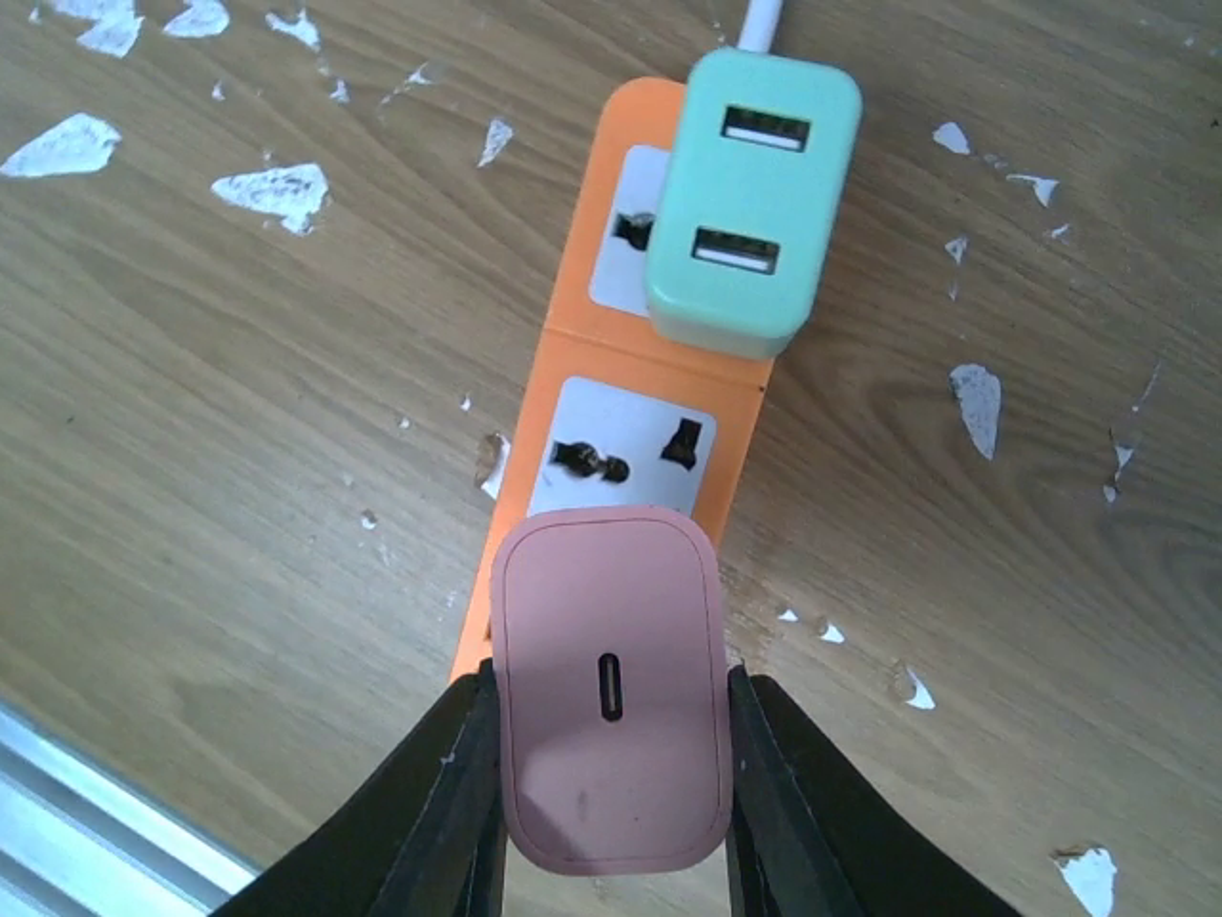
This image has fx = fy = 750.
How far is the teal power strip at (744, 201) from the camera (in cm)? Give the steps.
Actual size ≈ 2.5 cm
Edge pixels: (668, 183), (833, 223)
Size in pixels = sqrt((833 - 668)^2 + (223 - 183)^2) = 170 px
Depth = focal length * actual size / size in pixels = 750 * 2.5 / 170 = 11.0 cm
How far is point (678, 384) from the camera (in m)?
0.155
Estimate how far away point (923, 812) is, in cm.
18.6
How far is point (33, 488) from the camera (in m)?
0.213
